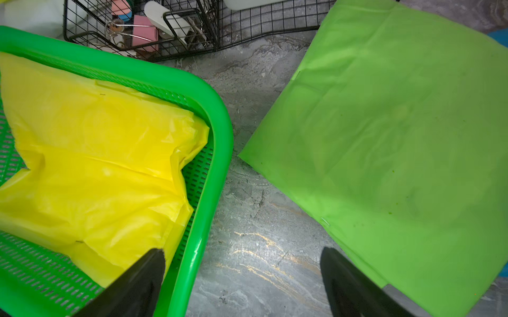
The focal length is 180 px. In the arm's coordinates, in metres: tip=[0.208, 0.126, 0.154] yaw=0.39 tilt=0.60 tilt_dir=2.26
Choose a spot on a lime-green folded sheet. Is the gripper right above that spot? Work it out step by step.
Lime-green folded sheet: pixel (385, 137)
Going straight down, the gripper lands at: (268, 209)
Offset right in the image ≈ 0.116 m
Offset up in the image ≈ 0.078 m
Image right, in the arm's axes = (cos(yaw), sin(yaw)) = (cos(0.39), sin(0.39)) = (0.925, 0.380)
Image up, in the arm's axes = (-sin(yaw), cos(yaw)) = (-0.380, 0.925)
Move = offset right * image right + offset up * image up = 0.116 * (0.925, 0.380) + 0.078 * (-0.380, 0.925) = (0.078, 0.116) m
Goal = tip + move = (0.208, 0.126) + (0.078, 0.116) = (0.286, 0.242) m
Distance to move = sqrt(0.078^2 + 0.116^2) = 0.140 m
Lined up (within 0.02 m)? 0.140 >= 0.02, so no
